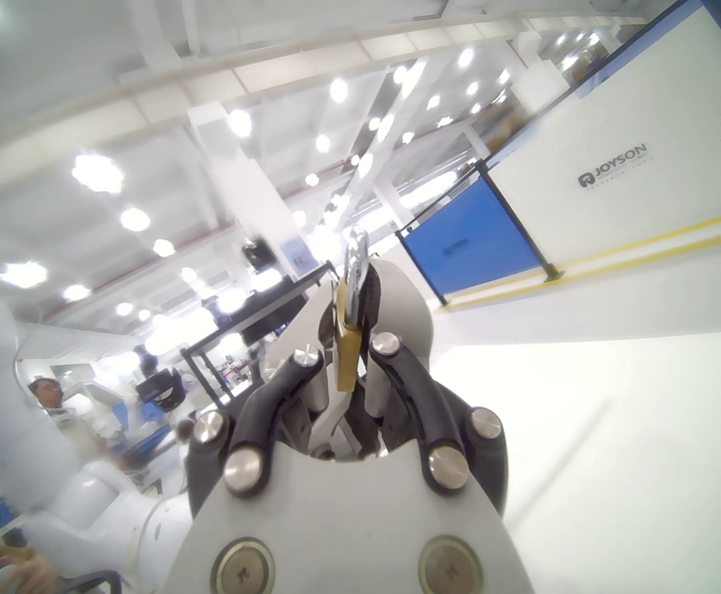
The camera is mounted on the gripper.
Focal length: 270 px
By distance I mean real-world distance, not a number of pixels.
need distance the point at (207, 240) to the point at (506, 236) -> Approximately 4.27 meters.
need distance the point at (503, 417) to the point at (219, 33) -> Approximately 3.19 meters.
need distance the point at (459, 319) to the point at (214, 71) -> Approximately 3.30 meters.
